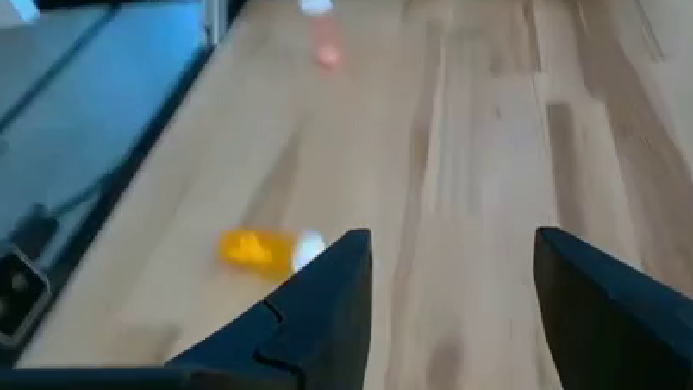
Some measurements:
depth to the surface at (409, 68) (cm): 48.4
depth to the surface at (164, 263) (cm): 38.3
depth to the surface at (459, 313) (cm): 31.0
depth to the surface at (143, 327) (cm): 35.0
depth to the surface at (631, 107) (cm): 39.3
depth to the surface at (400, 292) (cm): 32.8
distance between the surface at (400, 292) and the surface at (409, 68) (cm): 23.1
